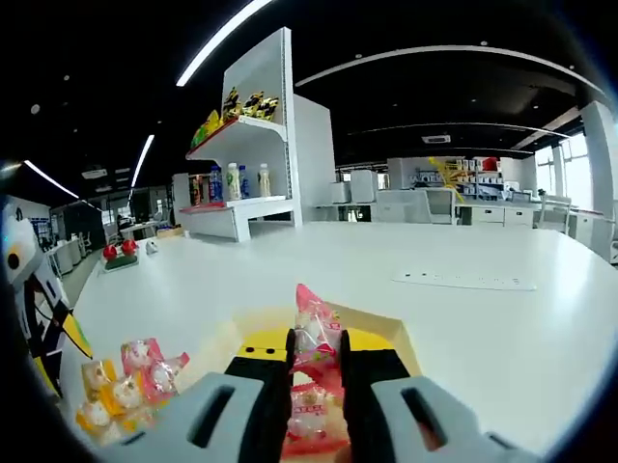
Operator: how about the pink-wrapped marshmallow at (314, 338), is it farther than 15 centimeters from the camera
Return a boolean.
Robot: False
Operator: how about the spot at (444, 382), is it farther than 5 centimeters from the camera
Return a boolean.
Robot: True
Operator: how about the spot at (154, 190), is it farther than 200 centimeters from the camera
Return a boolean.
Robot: True
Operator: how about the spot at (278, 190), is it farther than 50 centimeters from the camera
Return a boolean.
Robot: True
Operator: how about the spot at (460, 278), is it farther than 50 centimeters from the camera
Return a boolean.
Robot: False
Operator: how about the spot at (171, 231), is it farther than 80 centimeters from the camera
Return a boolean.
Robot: True
